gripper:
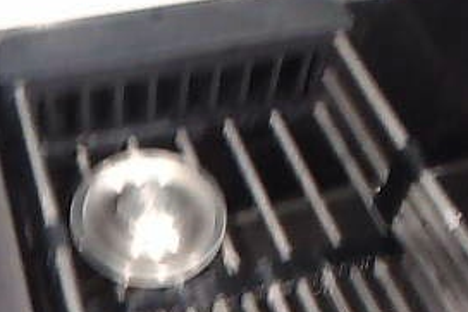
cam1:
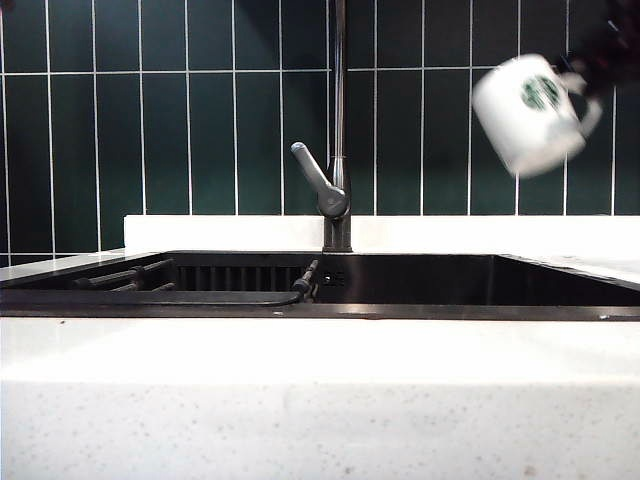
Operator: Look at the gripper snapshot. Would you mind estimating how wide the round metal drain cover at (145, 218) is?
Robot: 3.4 inches
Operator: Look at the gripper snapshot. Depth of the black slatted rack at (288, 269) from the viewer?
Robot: 17.0 inches
